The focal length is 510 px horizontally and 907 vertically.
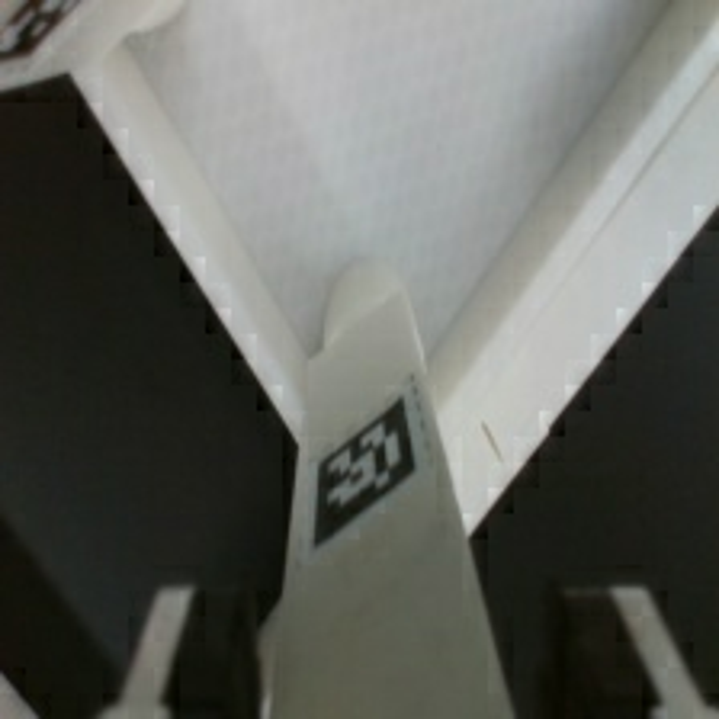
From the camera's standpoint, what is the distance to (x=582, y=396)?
0.199 metres

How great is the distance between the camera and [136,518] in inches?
7.82

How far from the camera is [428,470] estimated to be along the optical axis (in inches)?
3.71

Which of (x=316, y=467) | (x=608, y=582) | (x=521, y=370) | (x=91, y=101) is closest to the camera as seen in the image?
(x=316, y=467)

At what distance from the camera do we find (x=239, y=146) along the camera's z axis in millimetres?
170

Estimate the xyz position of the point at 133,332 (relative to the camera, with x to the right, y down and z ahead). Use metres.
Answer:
(-0.083, -0.004, 0.183)

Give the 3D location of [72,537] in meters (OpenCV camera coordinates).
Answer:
(-0.114, 0.040, 0.198)

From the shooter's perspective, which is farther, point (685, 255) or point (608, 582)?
point (608, 582)

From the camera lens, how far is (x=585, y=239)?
0.156 m

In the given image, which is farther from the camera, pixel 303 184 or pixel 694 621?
pixel 694 621

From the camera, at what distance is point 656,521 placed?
0.213 meters

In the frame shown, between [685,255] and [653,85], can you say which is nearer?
[653,85]

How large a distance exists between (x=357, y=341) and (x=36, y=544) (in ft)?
0.470

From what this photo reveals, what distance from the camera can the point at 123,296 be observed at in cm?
18.0

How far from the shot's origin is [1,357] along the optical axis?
7.15 inches

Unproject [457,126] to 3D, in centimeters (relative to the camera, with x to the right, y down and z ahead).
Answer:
(3.2, -4.4, 17.3)

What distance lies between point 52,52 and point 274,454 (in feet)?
0.370

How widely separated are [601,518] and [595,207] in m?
0.090

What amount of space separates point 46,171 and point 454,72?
137 mm

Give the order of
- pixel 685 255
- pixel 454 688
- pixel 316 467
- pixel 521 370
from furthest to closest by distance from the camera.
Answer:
pixel 685 255
pixel 521 370
pixel 316 467
pixel 454 688

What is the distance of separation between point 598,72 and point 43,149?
0.610 ft

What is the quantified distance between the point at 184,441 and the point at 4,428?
65 millimetres

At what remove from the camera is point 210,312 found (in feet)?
0.603
